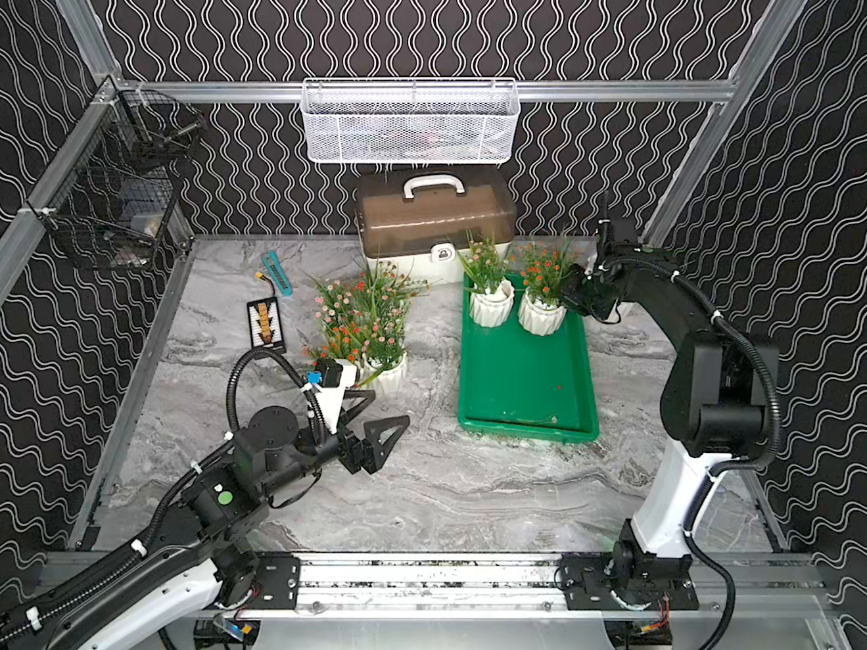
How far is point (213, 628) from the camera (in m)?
0.719
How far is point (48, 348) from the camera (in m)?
0.783
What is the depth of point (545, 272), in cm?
91.5
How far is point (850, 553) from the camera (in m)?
0.708
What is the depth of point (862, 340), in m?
0.689
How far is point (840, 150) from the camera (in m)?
0.727
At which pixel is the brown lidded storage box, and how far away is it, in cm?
(420, 219), 96.8 cm
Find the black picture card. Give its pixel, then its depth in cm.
(268, 338), 102.2 cm
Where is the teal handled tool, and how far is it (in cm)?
(284, 282), 112.9 cm
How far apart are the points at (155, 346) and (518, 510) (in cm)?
80.8
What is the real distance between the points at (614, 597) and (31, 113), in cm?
114.7
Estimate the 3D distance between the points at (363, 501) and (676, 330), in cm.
55.6
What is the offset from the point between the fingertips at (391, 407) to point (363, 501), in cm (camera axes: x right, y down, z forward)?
-4.7, 18.8, 12.0
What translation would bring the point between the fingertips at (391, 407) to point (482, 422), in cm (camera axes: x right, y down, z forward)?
16.1, 6.3, 14.9
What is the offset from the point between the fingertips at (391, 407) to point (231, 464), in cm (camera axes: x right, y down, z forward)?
-20.0, 4.7, -10.2
